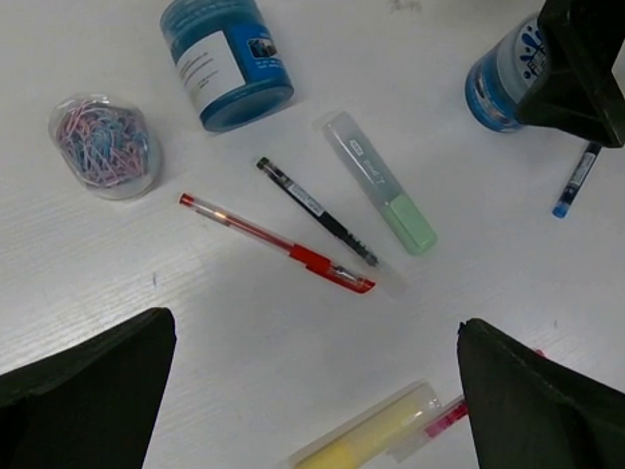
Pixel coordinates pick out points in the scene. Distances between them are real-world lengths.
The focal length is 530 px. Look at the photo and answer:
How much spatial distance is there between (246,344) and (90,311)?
106mm

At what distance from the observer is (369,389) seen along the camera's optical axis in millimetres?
379

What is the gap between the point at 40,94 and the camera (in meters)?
0.361

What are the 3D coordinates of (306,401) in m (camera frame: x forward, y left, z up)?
(0.371, 0.004, -0.120)

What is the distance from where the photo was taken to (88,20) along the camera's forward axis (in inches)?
14.59

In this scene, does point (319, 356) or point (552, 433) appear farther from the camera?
point (319, 356)

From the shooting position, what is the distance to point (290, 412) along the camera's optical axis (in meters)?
0.369

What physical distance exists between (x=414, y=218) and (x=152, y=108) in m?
0.199

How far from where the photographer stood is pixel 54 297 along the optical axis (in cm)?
35.1

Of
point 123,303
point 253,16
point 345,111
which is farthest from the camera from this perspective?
point 345,111

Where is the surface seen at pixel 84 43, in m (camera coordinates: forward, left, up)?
(0.369, 0.155, 0.129)

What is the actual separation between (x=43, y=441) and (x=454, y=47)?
0.404m

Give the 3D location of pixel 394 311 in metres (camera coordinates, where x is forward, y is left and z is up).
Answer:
(0.387, -0.061, -0.058)

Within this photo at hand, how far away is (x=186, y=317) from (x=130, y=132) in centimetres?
12.6

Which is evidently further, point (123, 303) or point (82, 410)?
point (123, 303)

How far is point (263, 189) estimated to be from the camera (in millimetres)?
380

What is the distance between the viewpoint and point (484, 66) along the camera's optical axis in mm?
382

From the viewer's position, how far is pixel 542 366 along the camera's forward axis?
0.099 metres

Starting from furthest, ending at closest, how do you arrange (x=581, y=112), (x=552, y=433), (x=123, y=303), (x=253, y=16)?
(x=123, y=303)
(x=253, y=16)
(x=581, y=112)
(x=552, y=433)

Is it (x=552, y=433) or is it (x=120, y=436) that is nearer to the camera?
(x=552, y=433)

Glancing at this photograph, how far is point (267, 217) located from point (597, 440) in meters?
0.321

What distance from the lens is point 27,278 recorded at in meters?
0.350

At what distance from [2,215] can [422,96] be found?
0.307 metres
